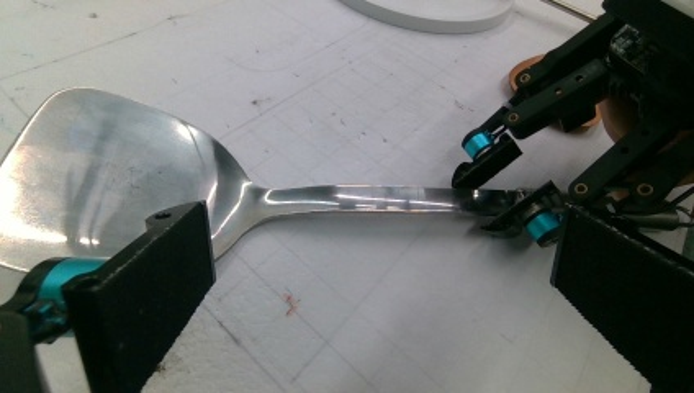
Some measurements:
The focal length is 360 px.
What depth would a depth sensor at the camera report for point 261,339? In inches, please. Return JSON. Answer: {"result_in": 5.9}
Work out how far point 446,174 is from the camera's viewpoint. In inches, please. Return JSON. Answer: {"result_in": 8.7}
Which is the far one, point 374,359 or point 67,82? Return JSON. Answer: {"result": "point 67,82"}
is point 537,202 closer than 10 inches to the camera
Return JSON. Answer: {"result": true}
